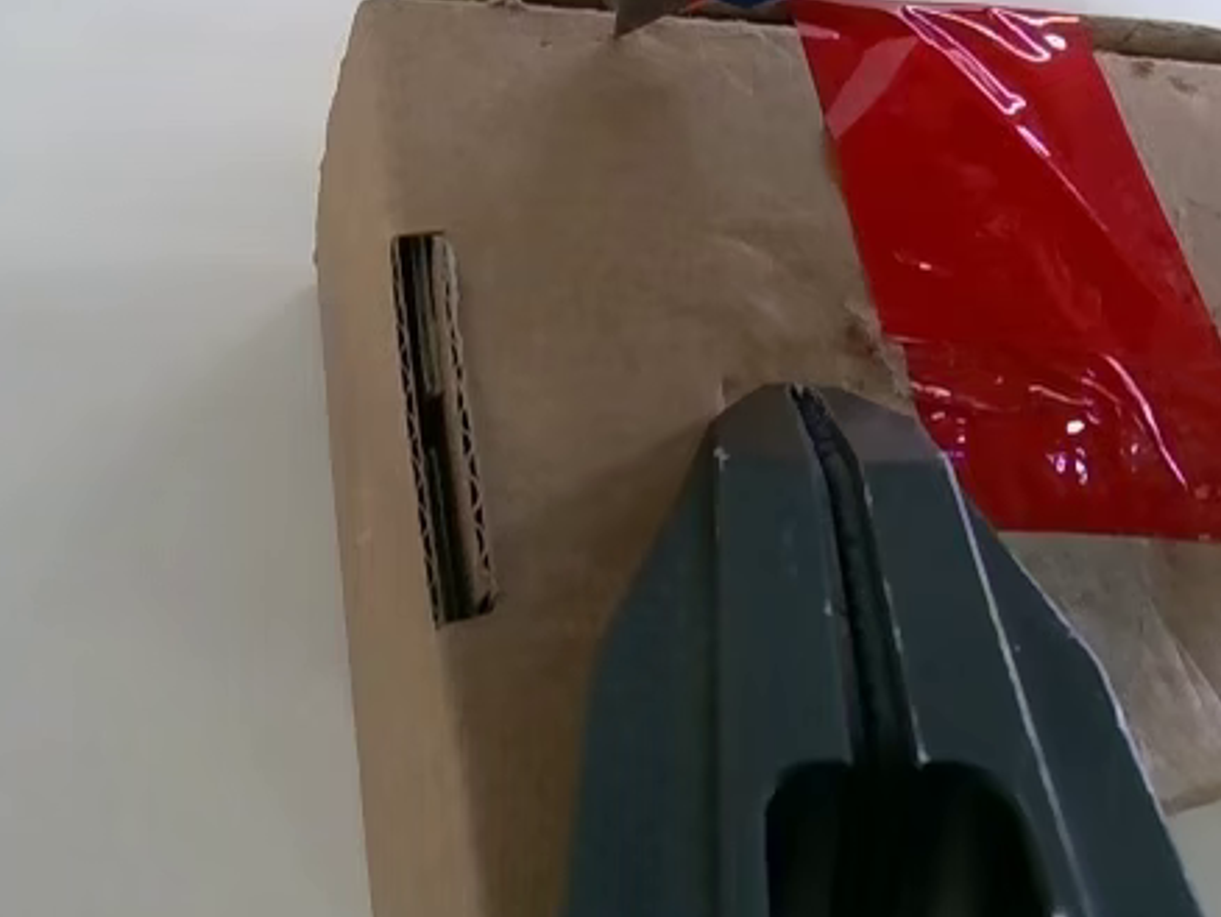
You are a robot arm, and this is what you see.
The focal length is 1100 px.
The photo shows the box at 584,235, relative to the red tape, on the left.
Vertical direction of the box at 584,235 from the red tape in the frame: up
